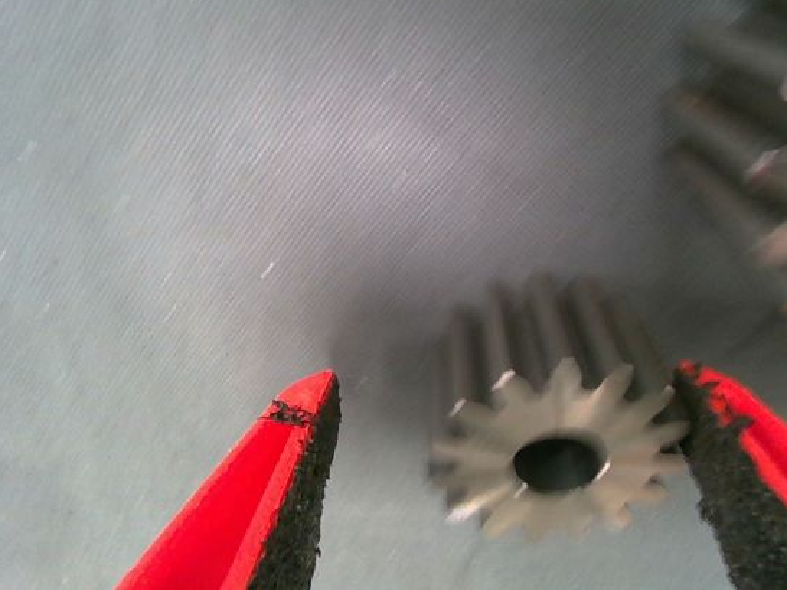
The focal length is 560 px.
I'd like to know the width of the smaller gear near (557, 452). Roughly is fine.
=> 4 cm wide.
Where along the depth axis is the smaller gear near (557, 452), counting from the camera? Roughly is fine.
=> Depth: 10 cm.
